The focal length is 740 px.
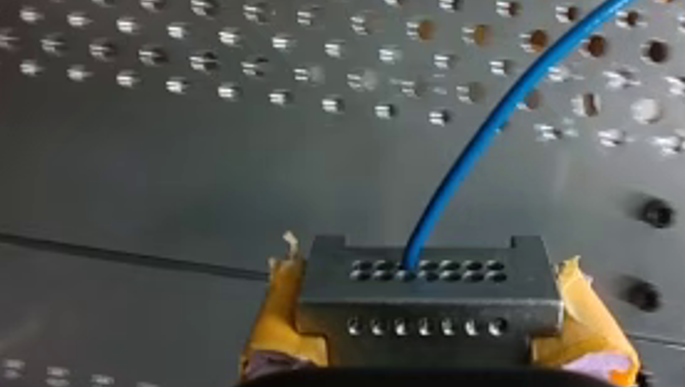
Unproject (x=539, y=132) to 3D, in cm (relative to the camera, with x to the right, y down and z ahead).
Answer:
(6.9, -2.1, 25.7)

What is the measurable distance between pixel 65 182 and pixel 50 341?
2.64 inches

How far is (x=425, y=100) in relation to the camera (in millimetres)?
265

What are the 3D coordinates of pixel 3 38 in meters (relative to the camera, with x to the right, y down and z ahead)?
(-0.129, -0.060, 0.303)

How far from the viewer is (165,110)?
29.1 centimetres

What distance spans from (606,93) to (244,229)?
14.3 centimetres

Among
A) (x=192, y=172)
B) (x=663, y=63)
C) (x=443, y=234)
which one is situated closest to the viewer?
(x=663, y=63)

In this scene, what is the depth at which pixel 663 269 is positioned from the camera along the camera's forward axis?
0.254 meters

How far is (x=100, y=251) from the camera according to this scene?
0.309 m

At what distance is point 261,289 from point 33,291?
97 mm

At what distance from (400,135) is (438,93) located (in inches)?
0.81

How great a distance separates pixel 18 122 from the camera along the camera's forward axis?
308mm

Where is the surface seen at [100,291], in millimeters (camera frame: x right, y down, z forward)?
(-96, 39, 312)

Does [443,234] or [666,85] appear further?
[443,234]

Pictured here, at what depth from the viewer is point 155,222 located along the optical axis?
30.1 cm

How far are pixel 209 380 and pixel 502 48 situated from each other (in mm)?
173

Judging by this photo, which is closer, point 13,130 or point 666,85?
point 666,85

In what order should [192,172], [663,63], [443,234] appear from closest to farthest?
[663,63], [443,234], [192,172]

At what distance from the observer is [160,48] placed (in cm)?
28.7

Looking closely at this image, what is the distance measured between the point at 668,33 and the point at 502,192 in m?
0.078

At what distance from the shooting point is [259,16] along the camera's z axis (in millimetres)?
275

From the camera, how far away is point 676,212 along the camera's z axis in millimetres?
250

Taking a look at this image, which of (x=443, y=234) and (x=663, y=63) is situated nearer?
(x=663, y=63)
